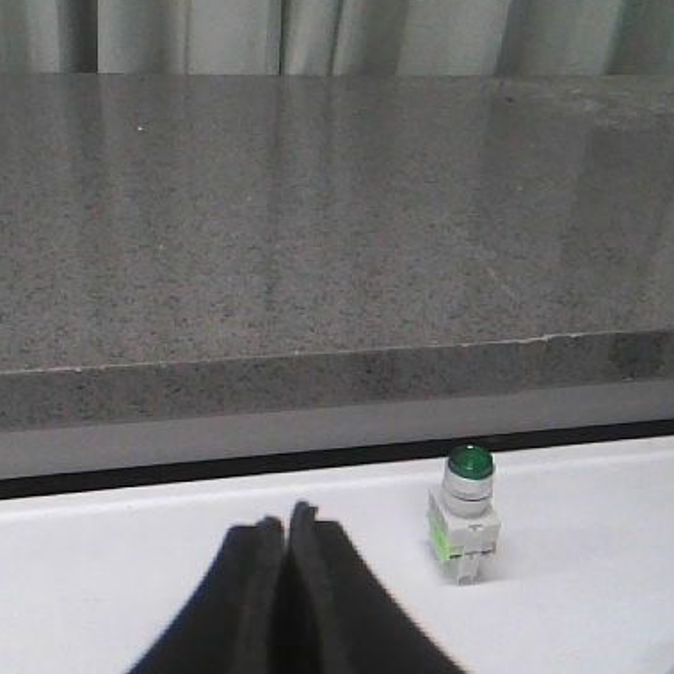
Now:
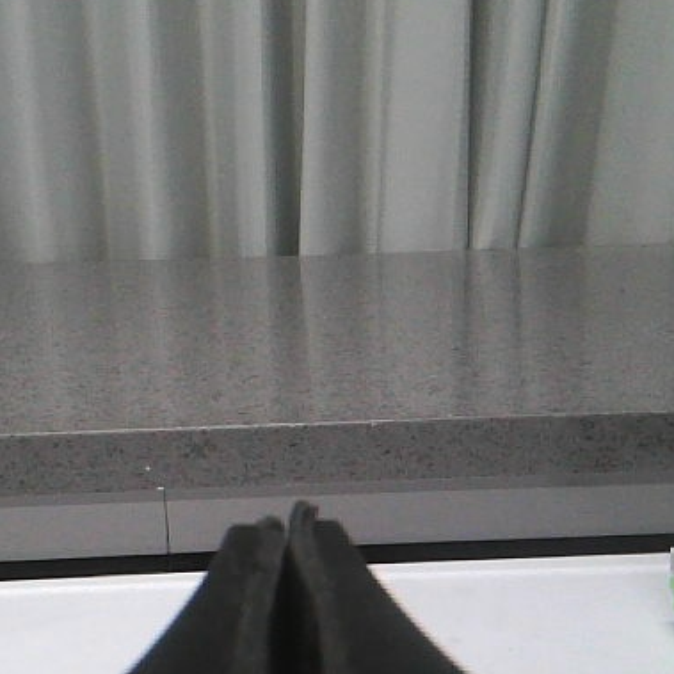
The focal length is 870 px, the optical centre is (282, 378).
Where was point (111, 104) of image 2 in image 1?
out of view
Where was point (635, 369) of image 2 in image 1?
[420, 281]
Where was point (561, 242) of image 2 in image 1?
[374, 69]
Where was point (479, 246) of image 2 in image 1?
[292, 69]
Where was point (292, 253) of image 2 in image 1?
[90, 67]
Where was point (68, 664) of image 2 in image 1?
out of view
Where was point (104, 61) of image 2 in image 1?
out of view
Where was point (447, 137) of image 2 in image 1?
out of view
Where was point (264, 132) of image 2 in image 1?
out of view
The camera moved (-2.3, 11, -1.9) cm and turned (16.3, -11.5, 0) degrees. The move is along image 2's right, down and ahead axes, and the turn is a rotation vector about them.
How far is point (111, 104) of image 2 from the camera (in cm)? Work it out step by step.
Same point in image 1: out of view, so can't triangulate
Depth: about 108.9 cm
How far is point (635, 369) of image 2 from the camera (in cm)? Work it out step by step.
Same point in image 1: (420, 281)
Lens distortion: small
With the camera's turn undone = (420, 281) rotated by (-16.3, 11.5, 0) degrees = (611, 533)
Disparity in y = 533 - 369 = 164 px
Pixels from centre = 533 - 378 = 155 px
Depth = (focal length * move down - pixels from centre * move ahead) / disparity = (870 * 11 - 155 * (-1.9)) / 164 = (9570 - (-294.5)) / 164 = 9864.5 / 164 = 60.1 cm
